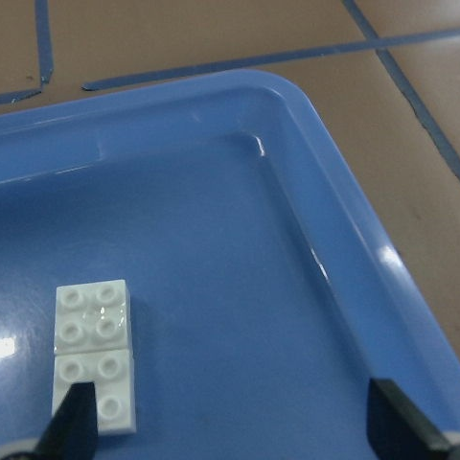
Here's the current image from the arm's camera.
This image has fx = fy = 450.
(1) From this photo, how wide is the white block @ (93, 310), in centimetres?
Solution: approx. 3.3 cm
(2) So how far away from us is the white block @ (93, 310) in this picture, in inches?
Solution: approx. 8.0 in
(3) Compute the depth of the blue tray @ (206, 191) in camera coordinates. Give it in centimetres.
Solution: approx. 26.2 cm
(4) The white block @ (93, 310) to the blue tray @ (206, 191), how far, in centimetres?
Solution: approx. 9.9 cm
